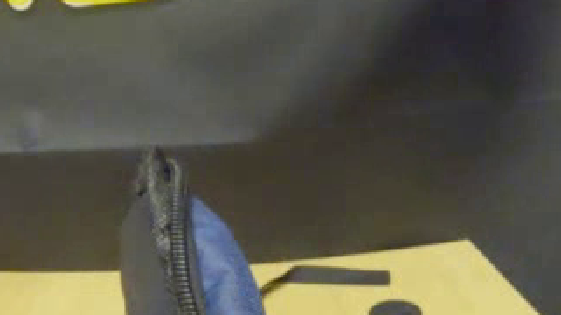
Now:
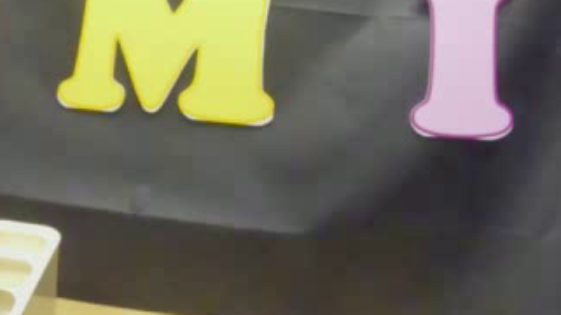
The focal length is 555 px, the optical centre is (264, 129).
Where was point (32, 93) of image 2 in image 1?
out of view
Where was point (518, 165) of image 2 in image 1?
[546, 5]
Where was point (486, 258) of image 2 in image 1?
[522, 140]
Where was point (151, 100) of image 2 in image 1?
out of view
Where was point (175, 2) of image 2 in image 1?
out of view
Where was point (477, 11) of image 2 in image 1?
out of view
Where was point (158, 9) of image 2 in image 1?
out of view
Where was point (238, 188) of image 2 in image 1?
[158, 90]
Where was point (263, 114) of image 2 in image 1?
out of view
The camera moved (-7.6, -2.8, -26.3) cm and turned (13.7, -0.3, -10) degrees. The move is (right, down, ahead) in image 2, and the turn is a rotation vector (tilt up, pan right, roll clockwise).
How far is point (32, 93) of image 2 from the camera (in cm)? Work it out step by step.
In image 1: out of view, so can't triangulate
Depth ≈ 87.6 cm
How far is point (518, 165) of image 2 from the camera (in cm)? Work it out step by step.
In image 1: (546, 5)
Lens distortion: too large to triangulate
Depth ≈ 84.4 cm
